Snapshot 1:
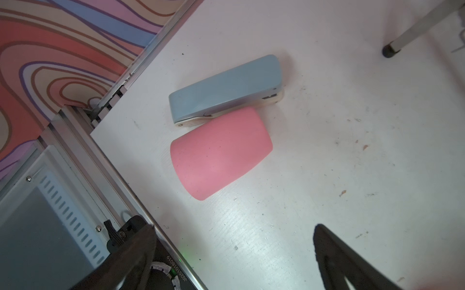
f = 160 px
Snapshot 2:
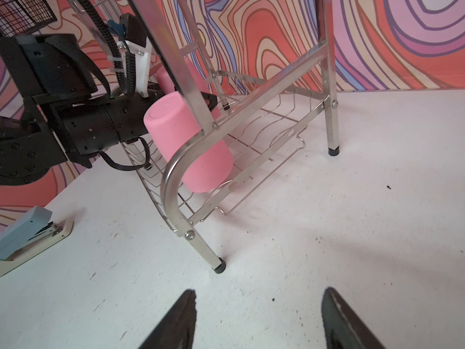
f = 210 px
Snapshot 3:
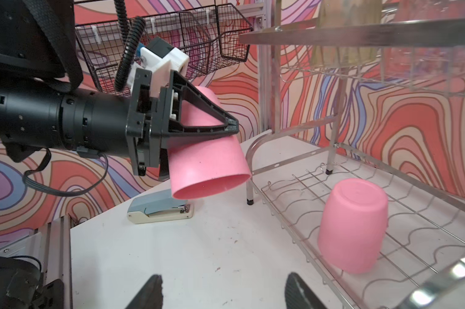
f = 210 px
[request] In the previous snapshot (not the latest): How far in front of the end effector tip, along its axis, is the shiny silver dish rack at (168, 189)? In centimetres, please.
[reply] Counting only the direction the gripper points, the shiny silver dish rack at (168, 189) is ahead of the jaw tips by 9.3 cm.
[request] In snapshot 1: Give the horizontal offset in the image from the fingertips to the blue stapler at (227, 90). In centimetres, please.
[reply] With respect to the gripper tips, the lateral displacement of the blue stapler at (227, 90) is 0.5 cm left.
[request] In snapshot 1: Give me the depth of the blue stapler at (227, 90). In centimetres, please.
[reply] The blue stapler at (227, 90) sits 18.3 cm from the camera.
